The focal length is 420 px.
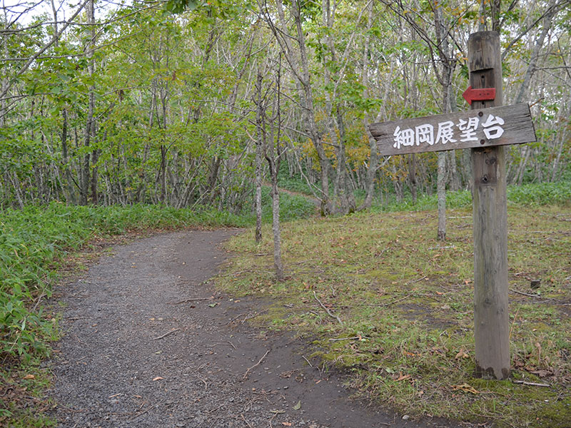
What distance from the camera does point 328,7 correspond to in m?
12.7

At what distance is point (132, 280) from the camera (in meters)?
6.98

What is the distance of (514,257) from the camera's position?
6359 millimetres

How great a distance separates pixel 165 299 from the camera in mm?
6102

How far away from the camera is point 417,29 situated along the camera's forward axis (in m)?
6.62

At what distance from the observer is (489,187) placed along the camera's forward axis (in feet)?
9.78

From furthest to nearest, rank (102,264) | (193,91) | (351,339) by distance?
(193,91), (102,264), (351,339)

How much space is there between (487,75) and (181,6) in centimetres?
311

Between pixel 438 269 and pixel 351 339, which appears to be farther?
pixel 438 269

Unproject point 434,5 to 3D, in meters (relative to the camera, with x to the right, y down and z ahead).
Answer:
(2.47, -3.46, 6.99)

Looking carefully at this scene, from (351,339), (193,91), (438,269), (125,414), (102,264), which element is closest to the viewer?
(125,414)

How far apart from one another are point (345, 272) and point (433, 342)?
262cm

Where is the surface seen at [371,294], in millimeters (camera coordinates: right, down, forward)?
(1058, 997, 5188)

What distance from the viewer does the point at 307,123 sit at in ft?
47.4

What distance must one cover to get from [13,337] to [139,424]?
5.74ft

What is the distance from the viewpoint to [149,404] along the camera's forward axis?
3461mm

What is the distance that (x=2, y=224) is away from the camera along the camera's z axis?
7.07 metres

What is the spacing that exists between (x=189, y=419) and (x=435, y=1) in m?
7.02

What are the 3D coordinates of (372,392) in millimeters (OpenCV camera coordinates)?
(663, 1356, 3197)

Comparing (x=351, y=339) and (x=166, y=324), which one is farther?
(x=166, y=324)

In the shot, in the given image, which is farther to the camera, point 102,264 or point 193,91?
point 193,91

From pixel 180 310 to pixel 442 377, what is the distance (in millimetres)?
3575

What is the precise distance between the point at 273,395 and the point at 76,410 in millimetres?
1573
